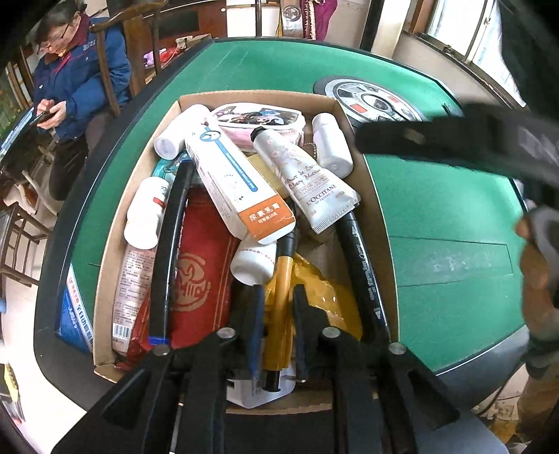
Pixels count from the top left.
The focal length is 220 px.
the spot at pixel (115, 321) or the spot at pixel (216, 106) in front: the spot at pixel (115, 321)
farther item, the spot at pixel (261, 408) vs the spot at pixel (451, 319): the spot at pixel (451, 319)
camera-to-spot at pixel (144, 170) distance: 17.1 centimeters
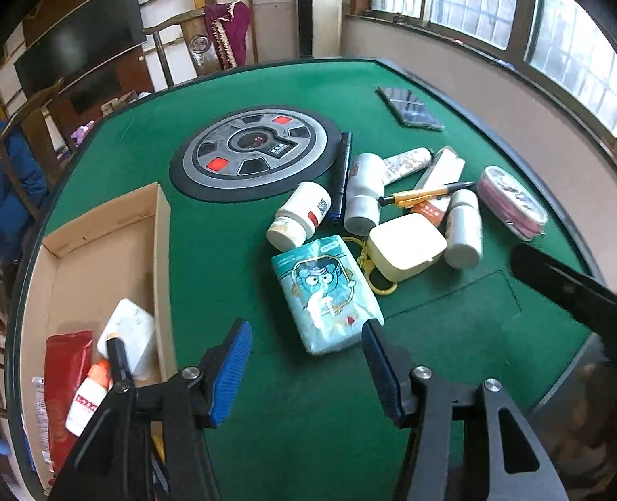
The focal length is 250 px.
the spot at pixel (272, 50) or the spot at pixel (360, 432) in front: the spot at pixel (360, 432)
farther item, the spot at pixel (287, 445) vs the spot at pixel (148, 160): the spot at pixel (148, 160)
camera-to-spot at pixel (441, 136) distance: 31.6 centimeters
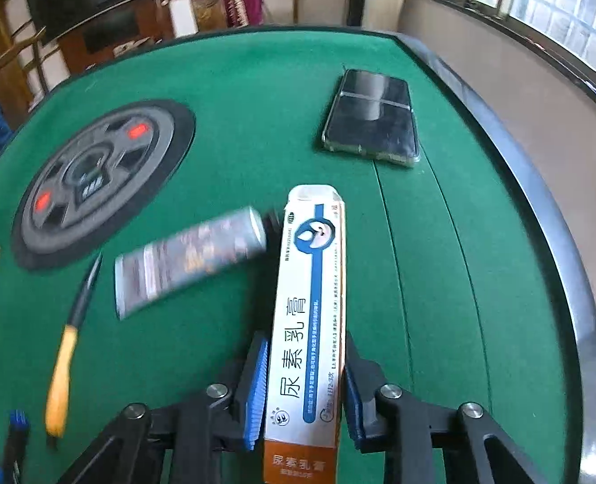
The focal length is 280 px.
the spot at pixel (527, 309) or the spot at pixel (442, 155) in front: the spot at pixel (527, 309)
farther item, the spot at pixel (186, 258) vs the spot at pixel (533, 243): the spot at pixel (533, 243)
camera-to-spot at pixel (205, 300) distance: 14.0 centimeters
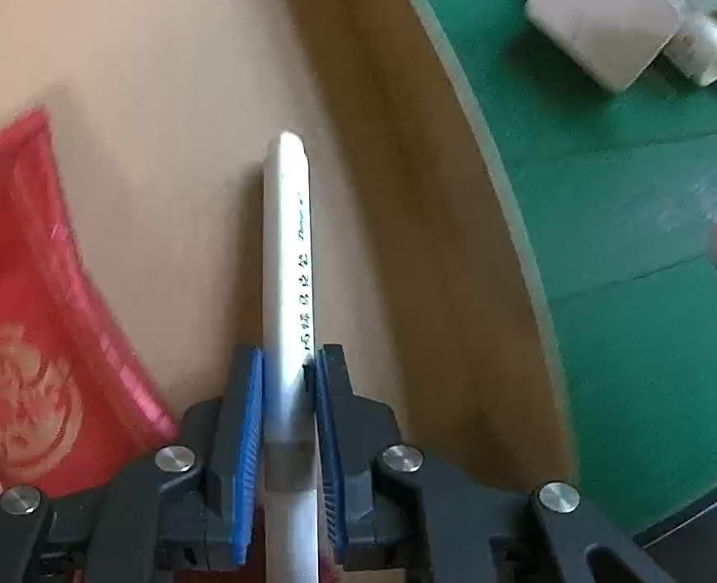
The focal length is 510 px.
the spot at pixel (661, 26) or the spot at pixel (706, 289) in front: the spot at pixel (661, 26)
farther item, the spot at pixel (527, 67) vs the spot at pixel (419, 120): the spot at pixel (527, 67)
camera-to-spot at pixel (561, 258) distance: 15.9 centimeters
